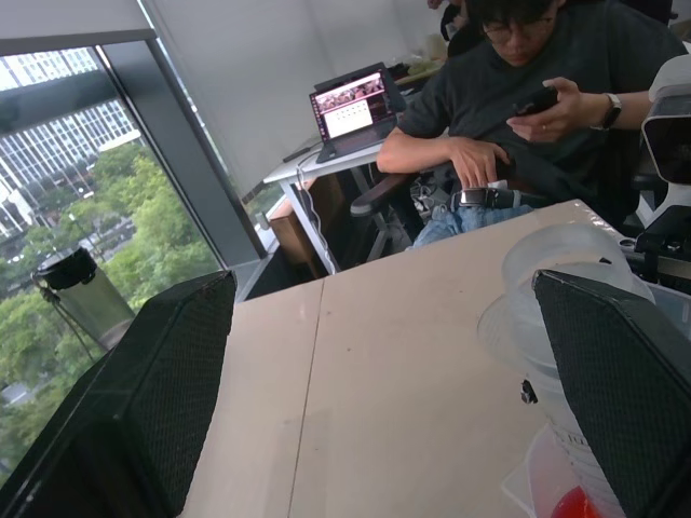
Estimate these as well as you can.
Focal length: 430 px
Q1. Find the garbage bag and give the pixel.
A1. No garbage bag visible

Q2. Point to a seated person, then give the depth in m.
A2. x=540, y=97, 0.752 m

